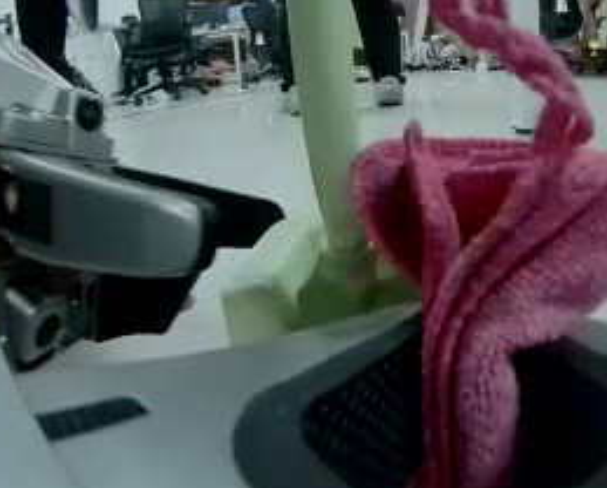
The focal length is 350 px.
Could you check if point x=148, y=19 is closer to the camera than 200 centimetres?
no

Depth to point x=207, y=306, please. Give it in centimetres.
~33.6 centimetres

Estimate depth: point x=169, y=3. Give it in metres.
~3.028 metres

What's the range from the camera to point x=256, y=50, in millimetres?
~4392 millimetres

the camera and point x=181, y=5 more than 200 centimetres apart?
yes

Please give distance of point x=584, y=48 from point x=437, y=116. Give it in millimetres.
~2120 millimetres

